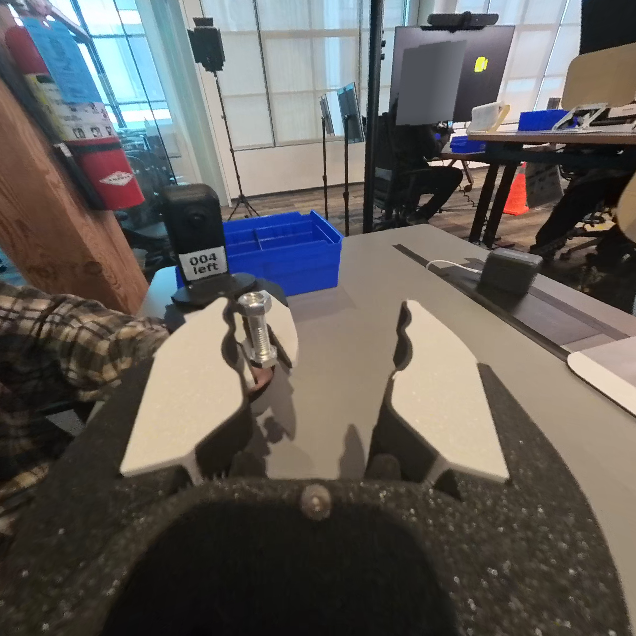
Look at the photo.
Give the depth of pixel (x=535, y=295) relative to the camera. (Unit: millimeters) 461
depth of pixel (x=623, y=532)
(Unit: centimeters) 20.1
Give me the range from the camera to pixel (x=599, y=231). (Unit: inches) 81.4
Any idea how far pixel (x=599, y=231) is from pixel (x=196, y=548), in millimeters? 3072
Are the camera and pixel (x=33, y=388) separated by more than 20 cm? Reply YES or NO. YES
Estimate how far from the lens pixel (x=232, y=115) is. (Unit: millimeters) 3980
